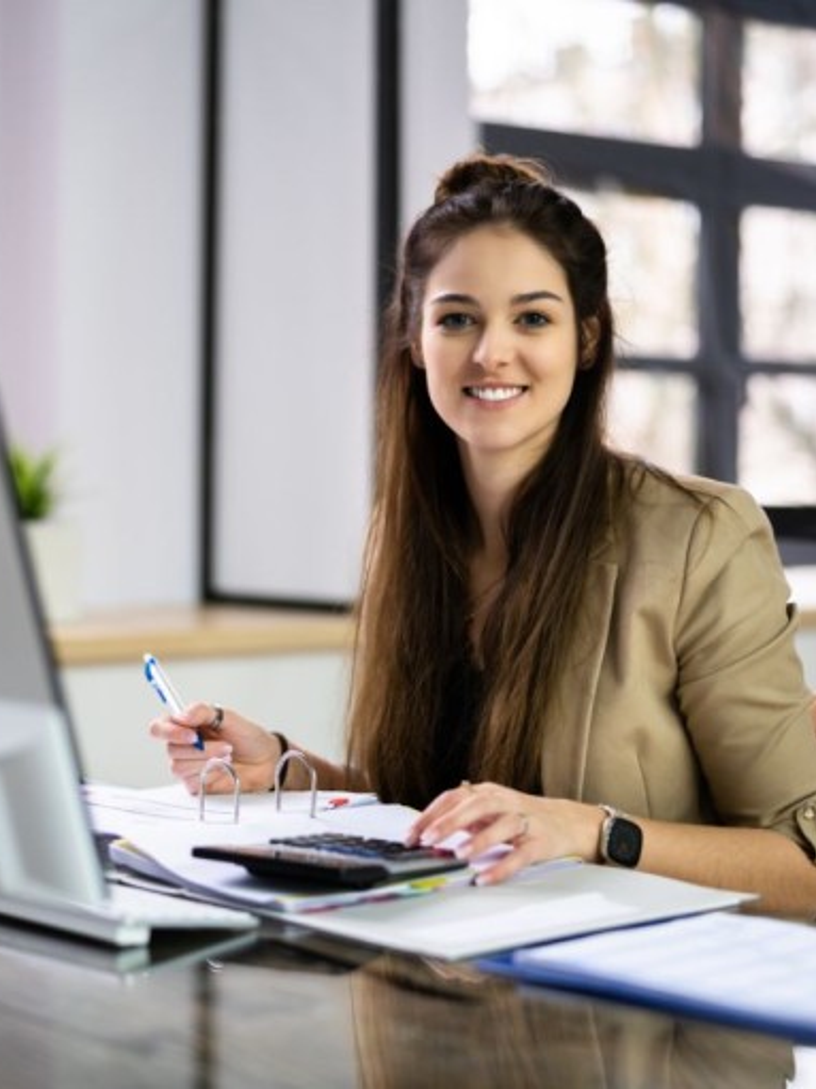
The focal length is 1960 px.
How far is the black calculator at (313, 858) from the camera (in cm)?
131.3
